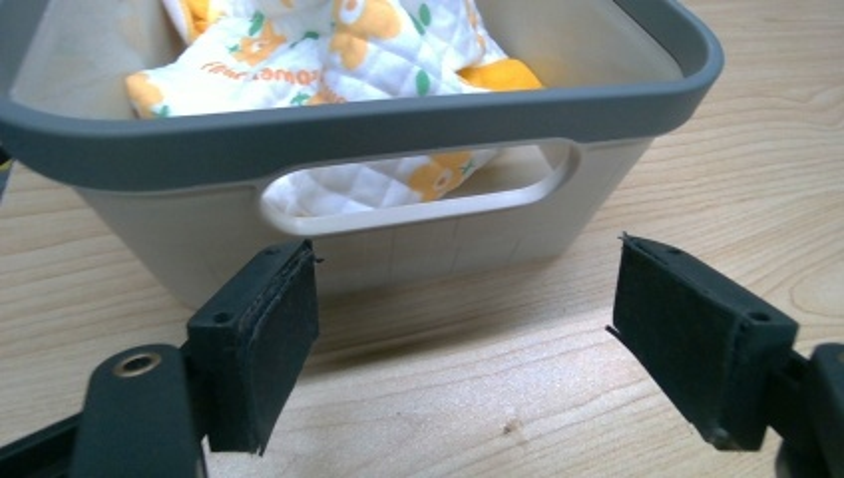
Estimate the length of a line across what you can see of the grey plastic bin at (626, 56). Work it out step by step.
Real size ≈ 15.5 cm
Edge pixels: (12, 152), (641, 152)
Size in pixels = 641 - 12 = 629 px
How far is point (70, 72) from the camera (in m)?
0.124
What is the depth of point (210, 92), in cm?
16.4
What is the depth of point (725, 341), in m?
0.069
